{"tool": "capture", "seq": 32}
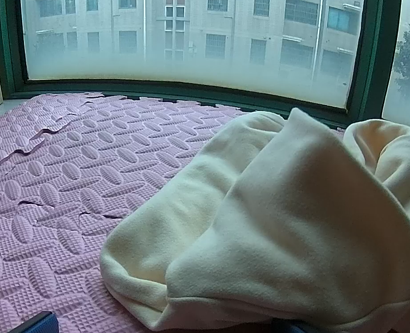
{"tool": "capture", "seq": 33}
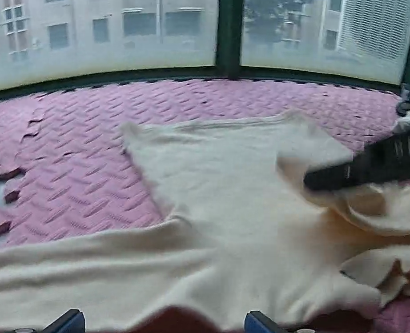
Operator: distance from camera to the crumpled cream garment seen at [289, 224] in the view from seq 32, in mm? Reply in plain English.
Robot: 135 millimetres.
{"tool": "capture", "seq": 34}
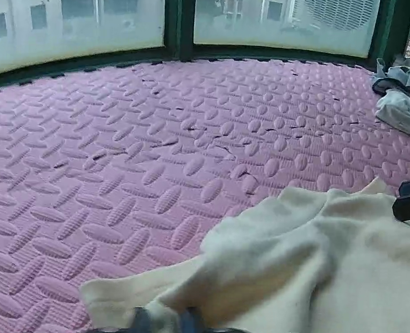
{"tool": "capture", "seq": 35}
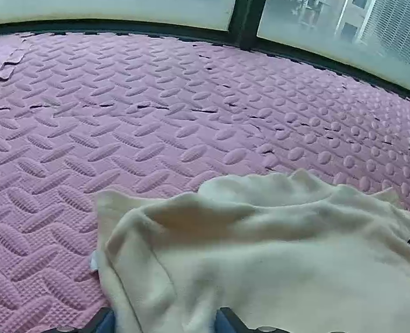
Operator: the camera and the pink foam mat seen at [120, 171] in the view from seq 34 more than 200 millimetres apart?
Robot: yes
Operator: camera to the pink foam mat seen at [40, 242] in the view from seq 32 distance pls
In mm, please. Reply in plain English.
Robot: It's 191 millimetres away.
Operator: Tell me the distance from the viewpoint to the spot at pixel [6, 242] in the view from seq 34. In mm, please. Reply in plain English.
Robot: About 210 millimetres from the camera.
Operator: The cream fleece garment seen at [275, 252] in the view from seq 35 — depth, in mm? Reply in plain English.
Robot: 183 millimetres from the camera.
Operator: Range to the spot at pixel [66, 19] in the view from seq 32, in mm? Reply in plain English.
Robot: It's 504 millimetres away.
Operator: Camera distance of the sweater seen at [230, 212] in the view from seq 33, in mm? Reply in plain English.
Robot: Depth: 307 millimetres.
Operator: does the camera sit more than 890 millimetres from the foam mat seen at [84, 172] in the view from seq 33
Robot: no
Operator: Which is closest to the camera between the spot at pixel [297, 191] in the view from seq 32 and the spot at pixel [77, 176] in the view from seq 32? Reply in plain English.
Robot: Should be the spot at pixel [297, 191] in the view from seq 32.
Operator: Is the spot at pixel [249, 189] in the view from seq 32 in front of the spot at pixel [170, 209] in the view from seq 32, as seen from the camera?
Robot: yes
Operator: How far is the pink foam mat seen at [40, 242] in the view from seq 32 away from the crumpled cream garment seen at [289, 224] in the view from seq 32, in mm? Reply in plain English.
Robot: Somewhere around 155 millimetres.
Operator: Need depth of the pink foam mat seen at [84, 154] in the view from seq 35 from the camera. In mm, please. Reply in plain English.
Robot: 263 millimetres, roughly.
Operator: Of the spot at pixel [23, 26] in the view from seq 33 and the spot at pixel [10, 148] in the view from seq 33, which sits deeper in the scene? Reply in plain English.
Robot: The spot at pixel [23, 26] in the view from seq 33 is further away.
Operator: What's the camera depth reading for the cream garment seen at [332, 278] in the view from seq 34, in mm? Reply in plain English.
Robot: About 186 millimetres from the camera.
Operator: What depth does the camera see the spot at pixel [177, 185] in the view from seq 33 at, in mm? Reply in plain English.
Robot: 340 millimetres.
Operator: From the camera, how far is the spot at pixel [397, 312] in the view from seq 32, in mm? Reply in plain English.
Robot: Looks like 118 millimetres.
